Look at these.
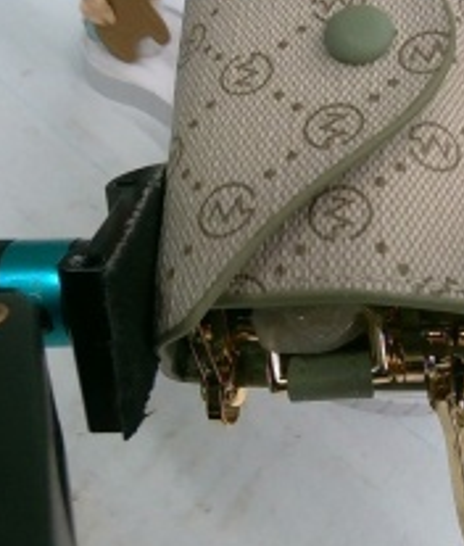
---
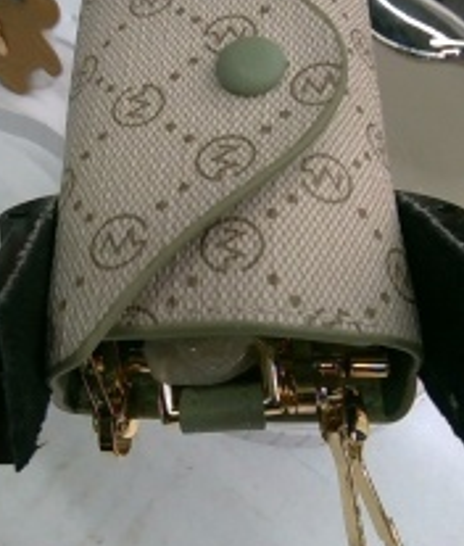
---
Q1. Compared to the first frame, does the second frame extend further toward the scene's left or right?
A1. right

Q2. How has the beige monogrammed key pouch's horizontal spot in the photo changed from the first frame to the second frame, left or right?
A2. left

